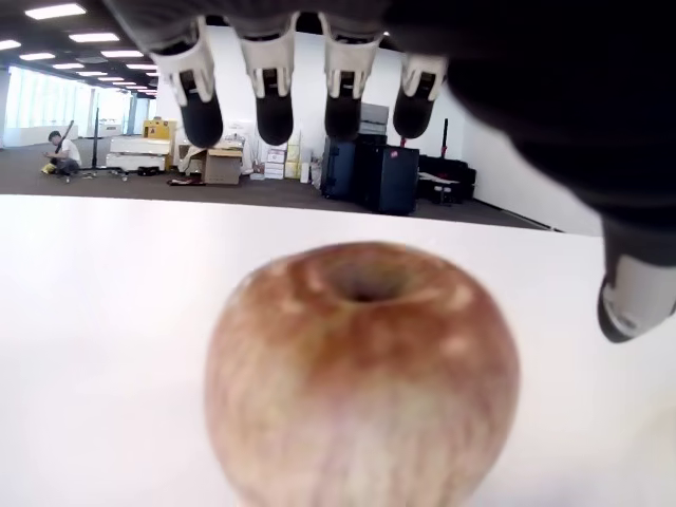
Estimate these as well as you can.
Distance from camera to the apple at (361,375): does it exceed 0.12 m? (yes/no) no
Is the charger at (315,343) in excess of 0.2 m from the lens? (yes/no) not in frame
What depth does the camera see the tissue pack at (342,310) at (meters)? no tissue pack in this image
